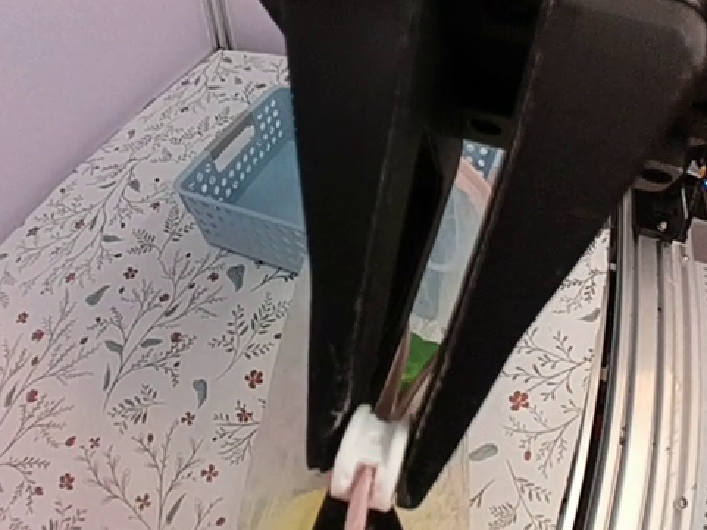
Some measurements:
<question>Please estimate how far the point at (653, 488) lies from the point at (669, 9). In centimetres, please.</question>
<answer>My estimate is 41.0 centimetres.</answer>
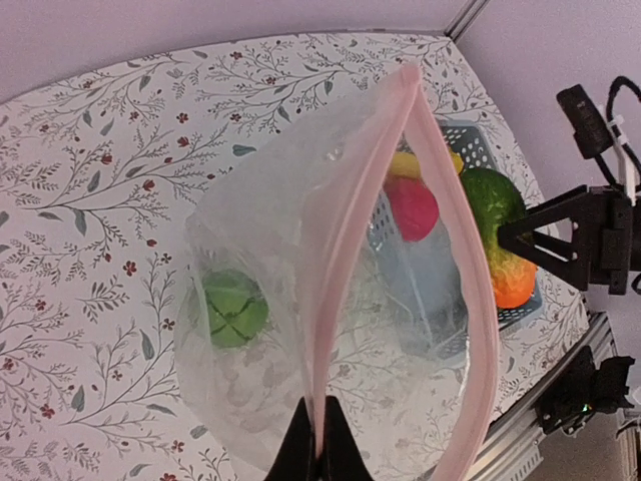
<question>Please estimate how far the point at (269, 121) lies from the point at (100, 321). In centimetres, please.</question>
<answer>My estimate is 33.8 centimetres.</answer>
